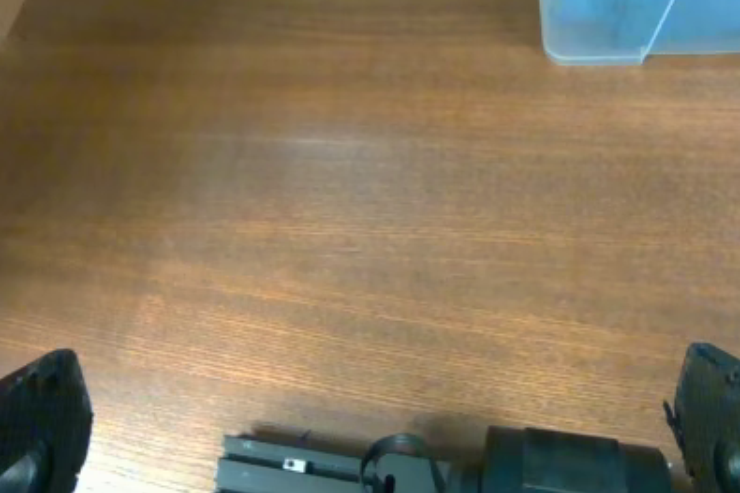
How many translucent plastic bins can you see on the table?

Just one

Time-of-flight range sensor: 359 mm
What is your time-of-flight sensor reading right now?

My time-of-flight range sensor reads 359 mm.

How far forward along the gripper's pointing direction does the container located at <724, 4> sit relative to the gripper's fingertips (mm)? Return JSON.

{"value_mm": 308}

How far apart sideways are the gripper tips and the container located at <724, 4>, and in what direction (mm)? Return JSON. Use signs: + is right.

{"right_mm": 207}

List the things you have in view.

Wood-grain tabletop, part of a clear bluish plastic bin, black gripper fingers, dark gripper hardware

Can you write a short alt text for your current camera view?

A mostly empty brown wood-grain surface seen from above, with black gripper parts along the bottom and part of a clear bluish bin at the top right.

